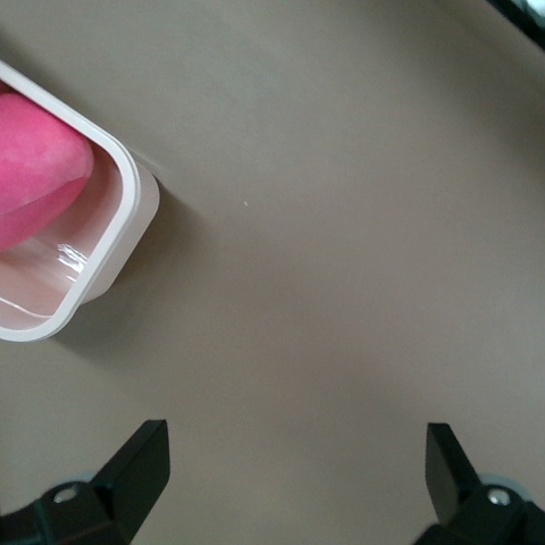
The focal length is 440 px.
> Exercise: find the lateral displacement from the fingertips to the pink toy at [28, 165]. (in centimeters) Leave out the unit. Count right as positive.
-29.7
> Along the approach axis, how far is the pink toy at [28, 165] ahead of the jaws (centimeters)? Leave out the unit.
30.5
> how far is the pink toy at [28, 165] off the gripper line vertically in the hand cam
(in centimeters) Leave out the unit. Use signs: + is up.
13.8
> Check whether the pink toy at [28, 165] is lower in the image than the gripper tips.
no
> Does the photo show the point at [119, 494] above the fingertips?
no
